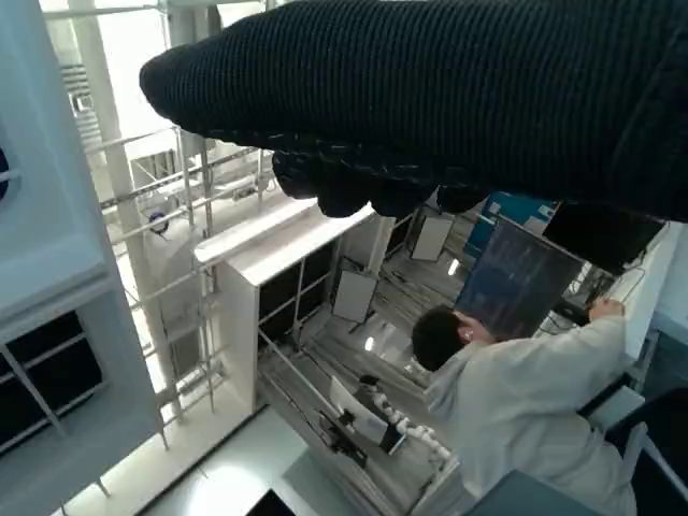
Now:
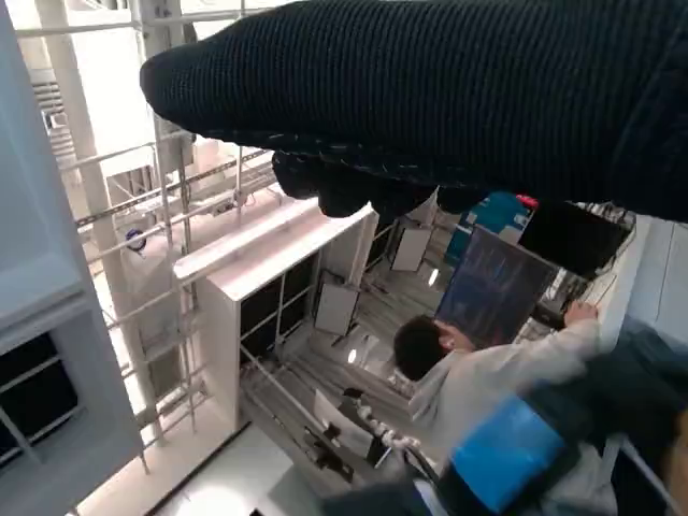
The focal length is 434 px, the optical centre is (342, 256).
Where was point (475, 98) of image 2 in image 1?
on the gripper
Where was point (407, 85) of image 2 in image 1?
on the gripper
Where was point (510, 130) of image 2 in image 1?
on the gripper
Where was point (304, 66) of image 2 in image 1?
on the gripper
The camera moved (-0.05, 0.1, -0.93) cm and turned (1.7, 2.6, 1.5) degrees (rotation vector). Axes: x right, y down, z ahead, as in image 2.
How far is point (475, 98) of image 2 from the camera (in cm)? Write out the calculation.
In image 1: it moves with the camera, so can't triangulate
Depth ≈ 5.8 cm
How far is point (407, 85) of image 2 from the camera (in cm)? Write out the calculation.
In image 1: it moves with the camera, so can't triangulate
Depth ≈ 6.2 cm
